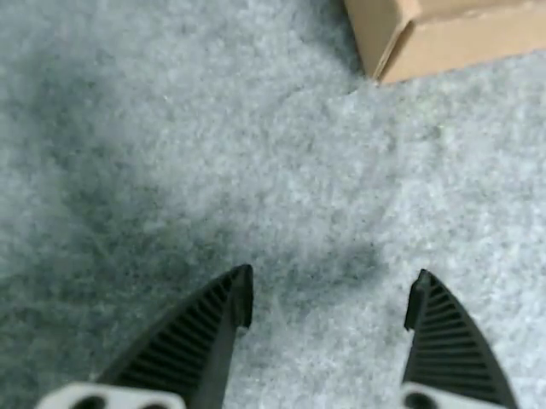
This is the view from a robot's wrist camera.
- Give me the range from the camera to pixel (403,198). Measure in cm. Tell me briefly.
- In this image, the depth of pixel (403,198) is roughly 13.7 cm.
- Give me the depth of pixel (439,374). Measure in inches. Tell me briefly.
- Relative to the camera, pixel (439,374) sits at a depth of 3.3 in.
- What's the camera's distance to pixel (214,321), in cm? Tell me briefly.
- The depth of pixel (214,321) is 10.0 cm.
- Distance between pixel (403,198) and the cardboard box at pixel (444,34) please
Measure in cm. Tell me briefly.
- The distance of pixel (403,198) from the cardboard box at pixel (444,34) is about 5.4 cm.
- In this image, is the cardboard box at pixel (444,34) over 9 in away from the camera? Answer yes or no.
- no
